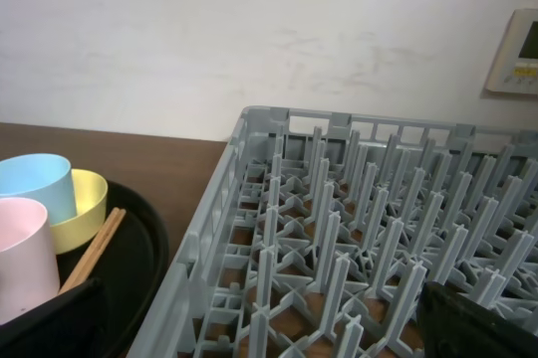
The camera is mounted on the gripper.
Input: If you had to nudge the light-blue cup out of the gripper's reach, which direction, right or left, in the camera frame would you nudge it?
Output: left
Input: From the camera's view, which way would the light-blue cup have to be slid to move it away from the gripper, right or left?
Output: left
